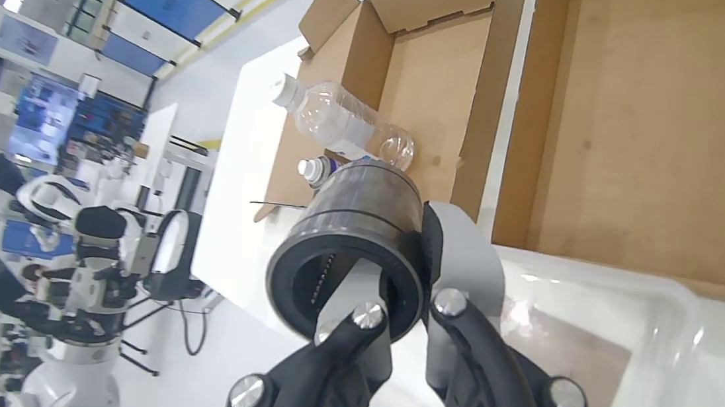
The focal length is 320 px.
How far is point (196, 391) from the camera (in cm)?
238.4
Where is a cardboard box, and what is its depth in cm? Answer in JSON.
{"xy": [671, 144], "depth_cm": 24.4}
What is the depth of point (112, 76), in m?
4.983
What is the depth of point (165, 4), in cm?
365.6
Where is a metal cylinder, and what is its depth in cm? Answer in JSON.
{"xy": [368, 209], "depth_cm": 10.9}
